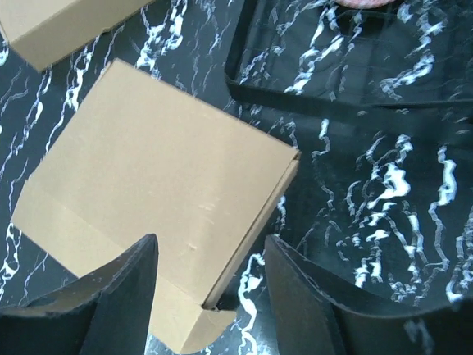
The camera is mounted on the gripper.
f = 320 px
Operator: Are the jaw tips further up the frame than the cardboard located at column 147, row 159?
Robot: No.
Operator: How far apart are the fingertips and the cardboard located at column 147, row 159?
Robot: ~8.8 inches.
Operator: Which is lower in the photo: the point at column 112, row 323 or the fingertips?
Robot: The point at column 112, row 323.
